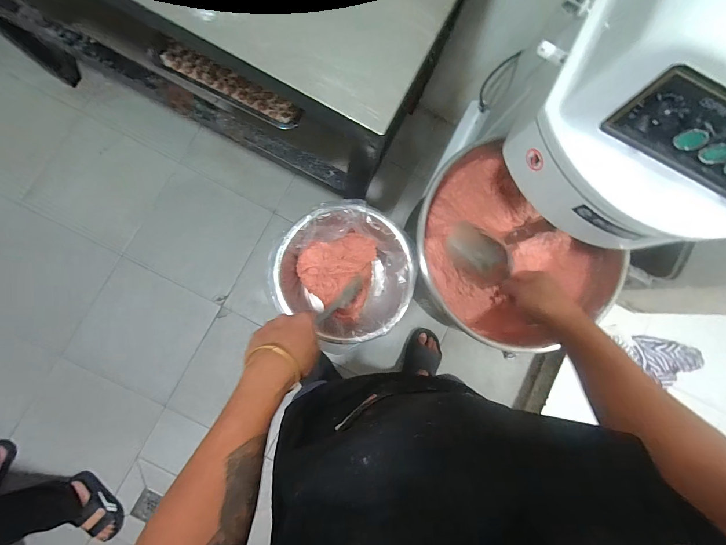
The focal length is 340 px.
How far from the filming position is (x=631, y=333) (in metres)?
1.225

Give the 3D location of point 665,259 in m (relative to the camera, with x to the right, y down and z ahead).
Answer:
(0.867, -0.038, 0.969)

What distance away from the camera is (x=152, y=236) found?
1.287 meters

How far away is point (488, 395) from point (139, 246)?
4.677 feet

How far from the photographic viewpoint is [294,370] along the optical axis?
1.330 ft

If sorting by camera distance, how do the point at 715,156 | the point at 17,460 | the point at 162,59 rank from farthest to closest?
the point at 17,460
the point at 162,59
the point at 715,156

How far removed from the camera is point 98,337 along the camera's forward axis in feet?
4.055

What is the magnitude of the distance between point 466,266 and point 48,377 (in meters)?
1.459

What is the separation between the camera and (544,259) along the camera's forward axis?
0.833 m

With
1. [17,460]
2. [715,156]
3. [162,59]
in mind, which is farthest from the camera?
[17,460]

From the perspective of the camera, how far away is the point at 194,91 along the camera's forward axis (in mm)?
839

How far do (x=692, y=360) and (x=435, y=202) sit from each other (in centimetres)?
120.0

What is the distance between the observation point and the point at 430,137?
1319 millimetres

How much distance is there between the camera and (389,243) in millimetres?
739

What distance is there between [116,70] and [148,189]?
50.6cm

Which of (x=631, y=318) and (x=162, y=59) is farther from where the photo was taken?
(x=631, y=318)

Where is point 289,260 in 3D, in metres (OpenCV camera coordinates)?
(-0.159, -0.027, 0.730)

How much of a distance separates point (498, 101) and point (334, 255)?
2.270 feet

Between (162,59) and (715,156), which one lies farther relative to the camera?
(162,59)

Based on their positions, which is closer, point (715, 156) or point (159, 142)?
point (715, 156)

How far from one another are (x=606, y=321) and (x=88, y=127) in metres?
2.096

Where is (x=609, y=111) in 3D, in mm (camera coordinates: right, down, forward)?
(307, -201, 421)

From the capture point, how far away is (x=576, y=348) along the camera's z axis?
1.386 ft
